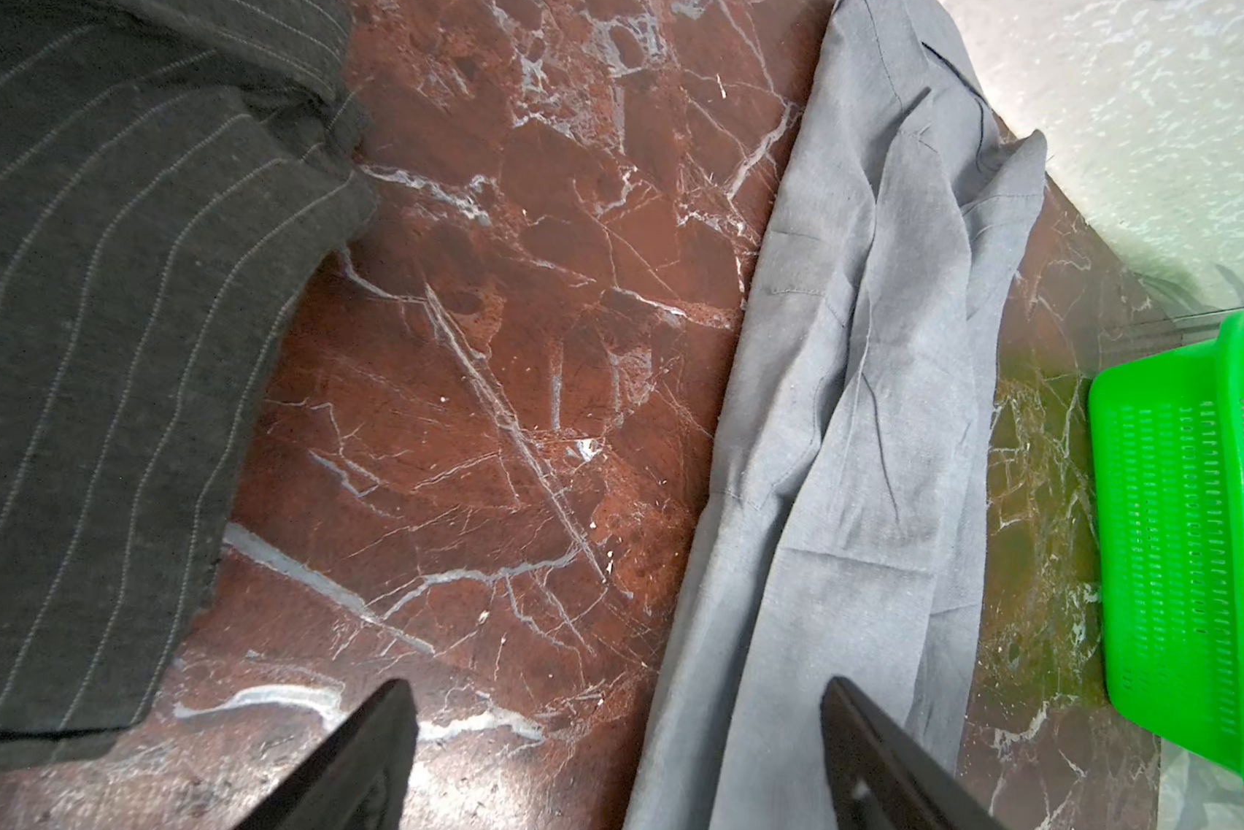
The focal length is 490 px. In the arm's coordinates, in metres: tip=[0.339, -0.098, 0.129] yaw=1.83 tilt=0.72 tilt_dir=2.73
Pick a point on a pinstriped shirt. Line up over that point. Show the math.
Pinstriped shirt: pixel (87, 295)
Where the gripper would land: (472, 585)
Error right in the image ~ -0.096 m
Error up in the image ~ 0.078 m
Image right, in the arm's axes = (cos(yaw), sin(yaw)) = (cos(1.83), sin(1.83)) = (-0.256, 0.967)
Image up, in the arm's axes = (-sin(yaw), cos(yaw)) = (-0.967, -0.256)
Move = error right * image right + error up * image up = -0.096 * (-0.256, 0.967) + 0.078 * (-0.967, -0.256) = (-0.051, -0.113) m
New position = tip + move = (0.339, -0.098) + (-0.051, -0.113) = (0.288, -0.211) m
Length of the move = sqrt((-0.051)**2 + (-0.113)**2) = 0.124 m
Lined up to begin with (within 0.02 m)? 0.124 >= 0.02, so no
